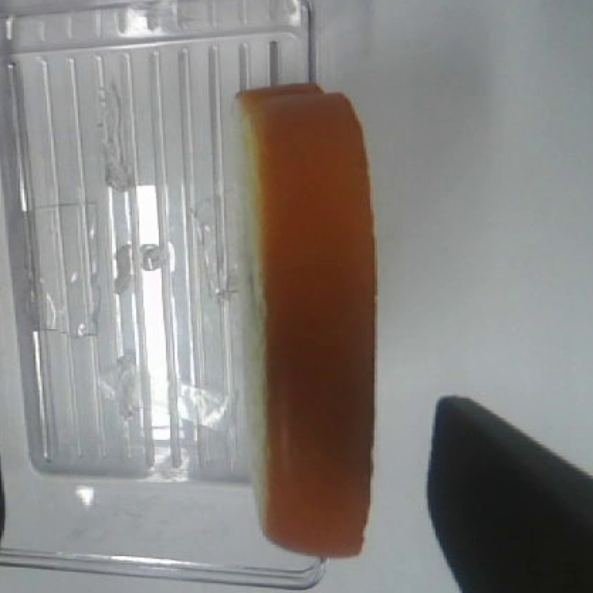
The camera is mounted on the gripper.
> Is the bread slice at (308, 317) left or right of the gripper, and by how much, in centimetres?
1.8 to the right
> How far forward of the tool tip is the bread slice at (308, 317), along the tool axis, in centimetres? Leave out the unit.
0.5
